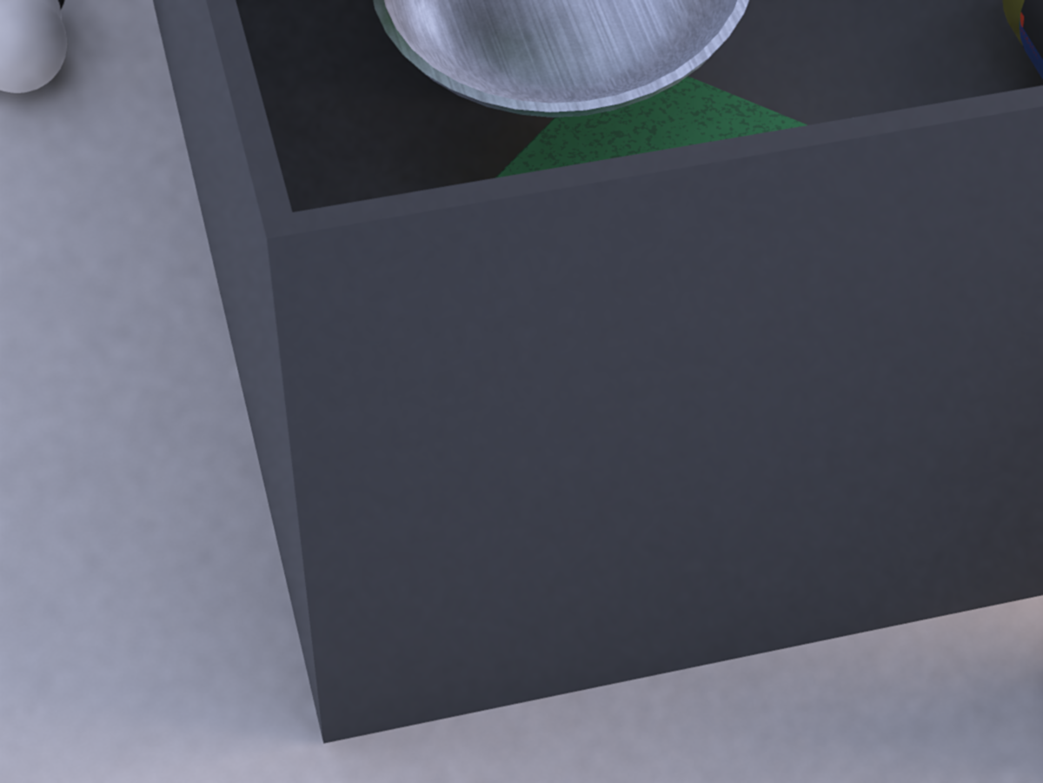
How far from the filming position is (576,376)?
0.508m

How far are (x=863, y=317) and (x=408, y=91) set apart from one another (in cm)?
26.5

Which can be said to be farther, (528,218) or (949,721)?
(949,721)

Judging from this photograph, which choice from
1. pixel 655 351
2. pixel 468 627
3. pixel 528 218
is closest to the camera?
pixel 528 218

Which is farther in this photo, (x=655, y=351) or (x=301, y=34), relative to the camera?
(x=301, y=34)

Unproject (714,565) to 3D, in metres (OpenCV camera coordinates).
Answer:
(0.046, 0.042, 0.569)

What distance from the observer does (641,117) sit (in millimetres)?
684

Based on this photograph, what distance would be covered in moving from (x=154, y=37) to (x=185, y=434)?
174mm

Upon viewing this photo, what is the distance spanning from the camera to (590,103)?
627 millimetres

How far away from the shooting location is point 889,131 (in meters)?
0.479

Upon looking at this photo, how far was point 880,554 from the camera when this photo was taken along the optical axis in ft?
1.912

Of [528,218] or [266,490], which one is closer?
[528,218]

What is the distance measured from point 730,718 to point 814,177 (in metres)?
0.162

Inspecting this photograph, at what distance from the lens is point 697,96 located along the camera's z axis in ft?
2.265

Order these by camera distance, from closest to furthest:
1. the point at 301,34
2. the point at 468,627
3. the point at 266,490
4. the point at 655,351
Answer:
1. the point at 655,351
2. the point at 468,627
3. the point at 266,490
4. the point at 301,34

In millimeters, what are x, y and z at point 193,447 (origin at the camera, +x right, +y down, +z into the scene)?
(-89, 15, 649)

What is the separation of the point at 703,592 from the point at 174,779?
0.136m

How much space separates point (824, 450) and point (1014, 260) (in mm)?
64

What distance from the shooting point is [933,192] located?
494mm

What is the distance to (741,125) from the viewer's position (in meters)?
0.682

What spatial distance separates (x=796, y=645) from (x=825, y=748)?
3.1 centimetres

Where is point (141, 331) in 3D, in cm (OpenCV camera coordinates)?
(-10.8, -1.7, 67.9)

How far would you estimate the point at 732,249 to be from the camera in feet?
1.613
